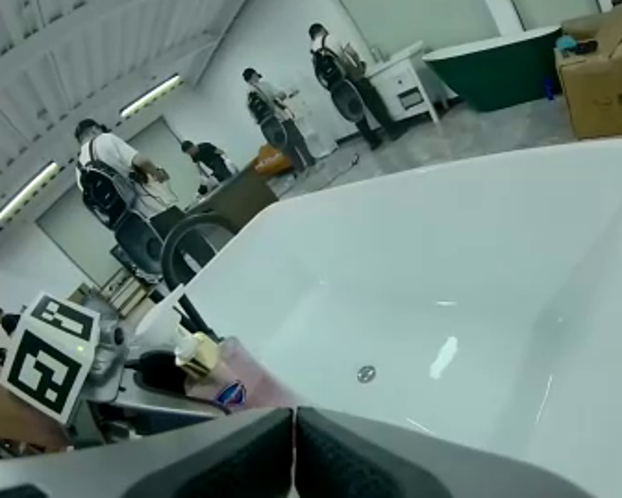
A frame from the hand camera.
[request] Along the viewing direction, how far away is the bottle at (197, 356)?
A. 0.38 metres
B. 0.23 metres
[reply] B
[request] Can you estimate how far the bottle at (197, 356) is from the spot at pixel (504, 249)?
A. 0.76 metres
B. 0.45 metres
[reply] A
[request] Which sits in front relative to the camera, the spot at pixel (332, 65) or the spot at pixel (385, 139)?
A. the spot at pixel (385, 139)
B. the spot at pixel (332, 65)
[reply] B
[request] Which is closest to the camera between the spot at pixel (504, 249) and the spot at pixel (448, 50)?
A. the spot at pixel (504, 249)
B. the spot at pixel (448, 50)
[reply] A
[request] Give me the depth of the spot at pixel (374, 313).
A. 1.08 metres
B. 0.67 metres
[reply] A
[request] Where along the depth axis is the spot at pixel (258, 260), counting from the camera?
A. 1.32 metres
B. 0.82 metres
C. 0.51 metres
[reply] A
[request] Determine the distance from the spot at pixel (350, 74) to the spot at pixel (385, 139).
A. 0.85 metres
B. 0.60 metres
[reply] A
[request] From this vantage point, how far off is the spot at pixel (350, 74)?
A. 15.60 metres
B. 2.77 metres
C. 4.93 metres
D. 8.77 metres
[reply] B
